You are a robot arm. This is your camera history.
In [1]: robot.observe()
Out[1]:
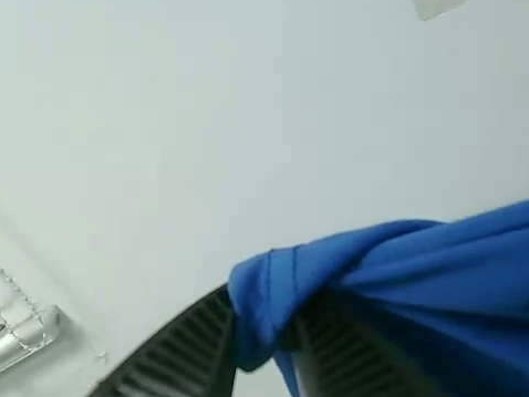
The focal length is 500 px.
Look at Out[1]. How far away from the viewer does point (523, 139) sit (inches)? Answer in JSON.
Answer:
{"answer_in": 21.7}
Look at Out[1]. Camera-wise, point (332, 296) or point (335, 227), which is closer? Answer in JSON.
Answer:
{"answer": "point (332, 296)"}
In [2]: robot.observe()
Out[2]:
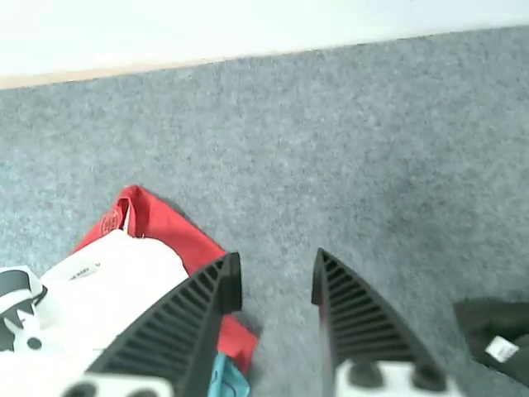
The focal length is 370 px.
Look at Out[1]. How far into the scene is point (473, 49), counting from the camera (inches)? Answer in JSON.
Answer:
{"answer_in": 20.7}
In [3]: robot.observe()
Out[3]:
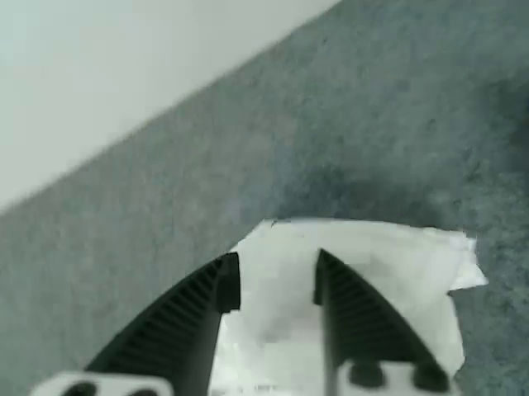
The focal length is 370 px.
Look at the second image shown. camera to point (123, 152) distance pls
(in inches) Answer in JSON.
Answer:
{"answer_in": 16.6}
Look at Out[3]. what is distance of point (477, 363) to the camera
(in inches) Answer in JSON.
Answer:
{"answer_in": 10.8}
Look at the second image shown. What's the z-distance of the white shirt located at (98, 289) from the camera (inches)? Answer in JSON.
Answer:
{"answer_in": 12.6}
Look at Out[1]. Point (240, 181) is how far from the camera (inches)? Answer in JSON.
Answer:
{"answer_in": 22.1}
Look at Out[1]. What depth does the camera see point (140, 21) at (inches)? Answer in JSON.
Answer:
{"answer_in": 20.4}
